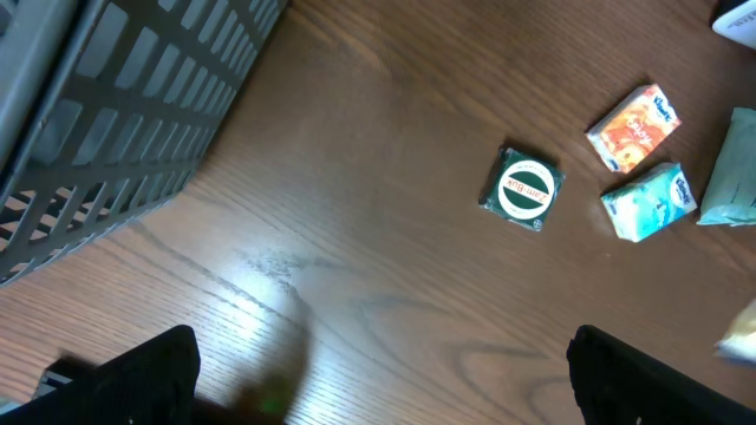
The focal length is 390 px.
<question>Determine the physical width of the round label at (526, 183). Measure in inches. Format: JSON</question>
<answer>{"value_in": 2}</answer>
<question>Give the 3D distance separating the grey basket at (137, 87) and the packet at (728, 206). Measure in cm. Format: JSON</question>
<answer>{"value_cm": 52}</answer>
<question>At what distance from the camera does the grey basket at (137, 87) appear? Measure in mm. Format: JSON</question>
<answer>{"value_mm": 172}</answer>
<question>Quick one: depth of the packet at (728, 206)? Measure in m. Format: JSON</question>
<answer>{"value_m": 0.39}</answer>
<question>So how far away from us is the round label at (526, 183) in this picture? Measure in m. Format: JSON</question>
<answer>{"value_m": 0.36}</answer>
